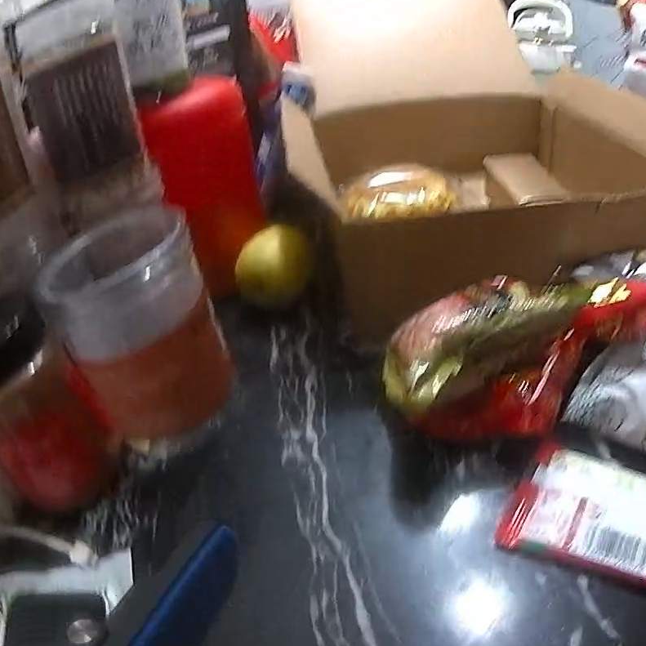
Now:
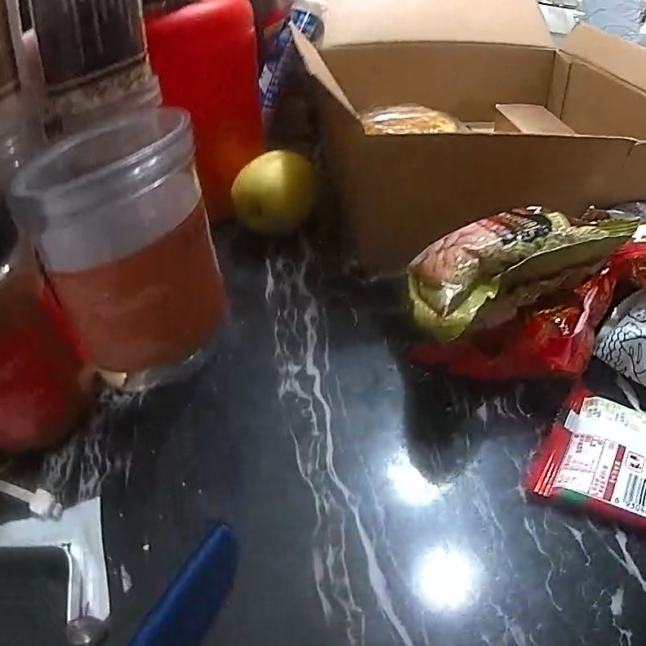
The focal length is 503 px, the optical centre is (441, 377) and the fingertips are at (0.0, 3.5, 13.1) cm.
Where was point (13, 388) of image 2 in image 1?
[50, 458]
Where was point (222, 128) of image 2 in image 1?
[221, 211]
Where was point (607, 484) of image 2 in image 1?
[567, 534]
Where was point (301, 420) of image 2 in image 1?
[302, 481]
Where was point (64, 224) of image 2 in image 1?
[85, 323]
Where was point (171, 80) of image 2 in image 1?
[170, 170]
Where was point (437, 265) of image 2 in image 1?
[408, 343]
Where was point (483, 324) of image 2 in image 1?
[451, 395]
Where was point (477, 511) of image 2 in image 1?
[451, 559]
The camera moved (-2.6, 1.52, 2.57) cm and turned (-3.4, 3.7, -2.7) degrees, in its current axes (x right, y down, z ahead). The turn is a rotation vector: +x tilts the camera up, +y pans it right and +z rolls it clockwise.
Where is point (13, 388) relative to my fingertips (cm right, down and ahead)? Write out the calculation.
Match in image 1: (50, 458)
Lens distortion: too large to triangulate
Depth by eye: about 15.5 cm
Right of the camera: about -18.1 cm
Down from the camera: about 0.5 cm
From the fingertips = (right, down, depth) - fingertips = (-18.1, 0.5, 15.5) - (0.0, 3.5, 13.1) = (-18.1, -3.0, 2.4) cm
Between the fingers? no
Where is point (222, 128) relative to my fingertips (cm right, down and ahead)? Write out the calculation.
Match in image 1: (221, 211)
Lens distortion: too large to triangulate
Depth by eye: about 26.2 cm
Right of the camera: about -13.5 cm
Down from the camera: about -15.4 cm
From the fingertips = (right, down, depth) - fingertips = (-13.5, -15.4, 26.2) - (0.0, 3.5, 13.1) = (-13.5, -18.9, 13.1) cm
Between the fingers? no
